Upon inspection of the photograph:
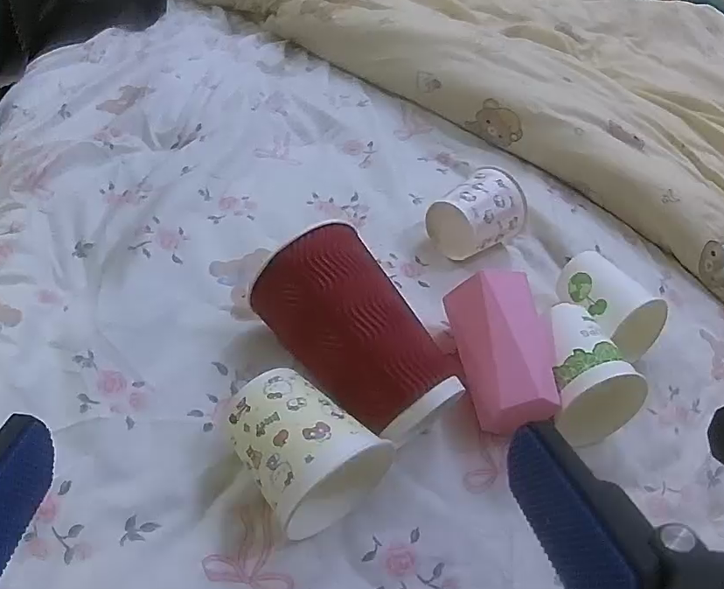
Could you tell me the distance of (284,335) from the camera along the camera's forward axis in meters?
0.328

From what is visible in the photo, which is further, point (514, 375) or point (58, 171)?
point (58, 171)

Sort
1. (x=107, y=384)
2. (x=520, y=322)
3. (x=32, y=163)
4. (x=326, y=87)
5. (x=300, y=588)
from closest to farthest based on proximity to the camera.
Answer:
1. (x=300, y=588)
2. (x=107, y=384)
3. (x=520, y=322)
4. (x=32, y=163)
5. (x=326, y=87)

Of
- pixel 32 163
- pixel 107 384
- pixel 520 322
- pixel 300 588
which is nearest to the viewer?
pixel 300 588

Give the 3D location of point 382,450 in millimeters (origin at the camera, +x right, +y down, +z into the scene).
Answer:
(12, 77, 262)

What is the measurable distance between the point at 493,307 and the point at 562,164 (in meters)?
0.278

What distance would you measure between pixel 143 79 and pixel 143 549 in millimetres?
508

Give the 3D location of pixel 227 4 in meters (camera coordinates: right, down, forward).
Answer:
(-0.207, -0.474, 0.771)

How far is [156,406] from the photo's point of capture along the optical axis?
0.991 ft

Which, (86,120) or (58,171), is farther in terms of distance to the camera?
(86,120)

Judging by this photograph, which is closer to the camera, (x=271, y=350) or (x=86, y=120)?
(x=271, y=350)

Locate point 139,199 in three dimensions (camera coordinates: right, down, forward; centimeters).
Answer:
(-18.6, -8.0, 42.1)

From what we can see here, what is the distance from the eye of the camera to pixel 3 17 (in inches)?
17.59

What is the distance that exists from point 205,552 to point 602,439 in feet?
0.905

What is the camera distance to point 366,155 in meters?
0.543

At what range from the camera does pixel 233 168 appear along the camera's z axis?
0.478 m

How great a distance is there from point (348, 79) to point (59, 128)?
0.365 m

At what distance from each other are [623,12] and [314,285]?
91.3cm

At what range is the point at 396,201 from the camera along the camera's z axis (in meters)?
0.499

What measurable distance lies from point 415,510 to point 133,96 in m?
0.495

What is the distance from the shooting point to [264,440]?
253 mm

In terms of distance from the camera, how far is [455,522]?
0.298 m

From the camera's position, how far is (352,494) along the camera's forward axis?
0.282 m
